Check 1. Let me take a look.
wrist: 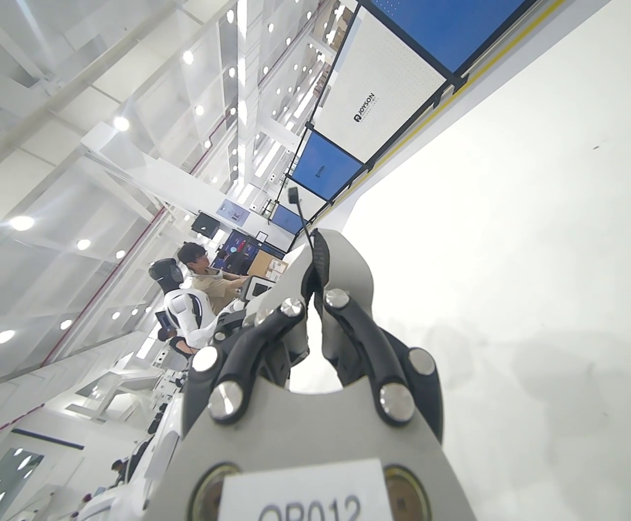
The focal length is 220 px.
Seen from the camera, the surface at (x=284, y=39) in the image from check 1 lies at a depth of 483 cm.
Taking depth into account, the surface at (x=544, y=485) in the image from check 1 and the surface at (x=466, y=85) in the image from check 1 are 224 cm apart.
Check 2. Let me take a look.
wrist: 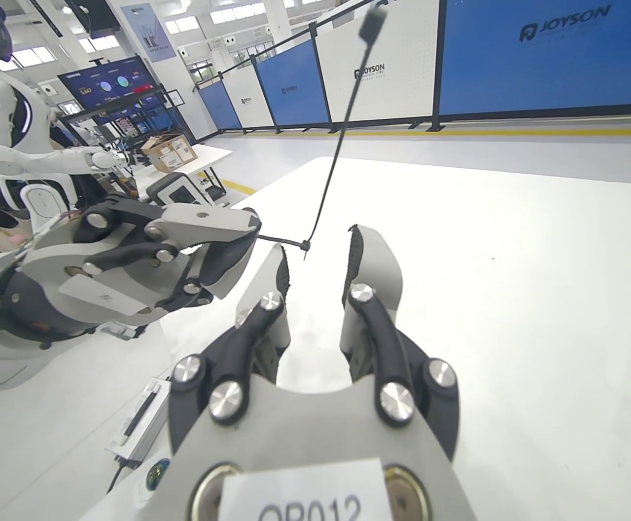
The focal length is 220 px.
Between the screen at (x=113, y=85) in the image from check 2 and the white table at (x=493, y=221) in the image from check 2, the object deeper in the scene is the screen.
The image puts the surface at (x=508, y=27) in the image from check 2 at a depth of 136 cm.
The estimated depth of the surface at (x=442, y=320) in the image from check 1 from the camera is 24 cm.
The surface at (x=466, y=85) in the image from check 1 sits 167 cm from the camera.
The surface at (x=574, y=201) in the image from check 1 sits 18 cm from the camera.
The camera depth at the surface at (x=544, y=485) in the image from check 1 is 12 cm.
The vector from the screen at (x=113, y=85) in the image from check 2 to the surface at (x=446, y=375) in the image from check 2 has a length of 422 cm.
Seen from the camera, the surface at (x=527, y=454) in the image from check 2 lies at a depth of 16 cm.
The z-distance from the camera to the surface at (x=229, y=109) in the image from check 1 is 470 cm.
